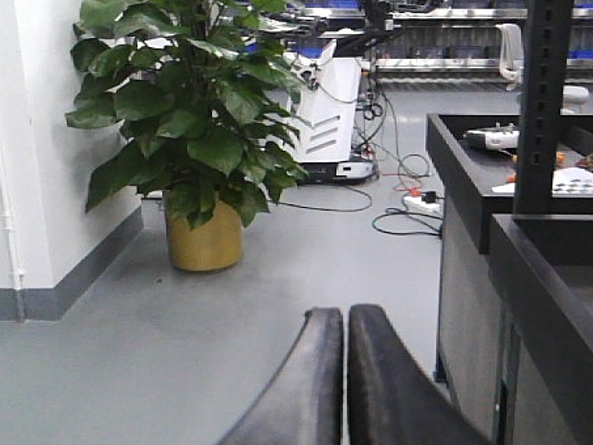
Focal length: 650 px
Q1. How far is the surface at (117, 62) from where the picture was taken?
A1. around 7.2 ft

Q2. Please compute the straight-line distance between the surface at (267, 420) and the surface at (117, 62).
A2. around 7.5 ft

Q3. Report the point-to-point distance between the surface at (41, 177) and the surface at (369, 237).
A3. around 4.9 ft

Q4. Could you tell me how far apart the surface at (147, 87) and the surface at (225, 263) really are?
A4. around 2.9 ft

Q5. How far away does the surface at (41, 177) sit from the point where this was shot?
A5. around 6.7 ft

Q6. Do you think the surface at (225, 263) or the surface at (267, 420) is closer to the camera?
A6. the surface at (267, 420)

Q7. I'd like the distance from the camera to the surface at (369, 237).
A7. around 9.8 ft

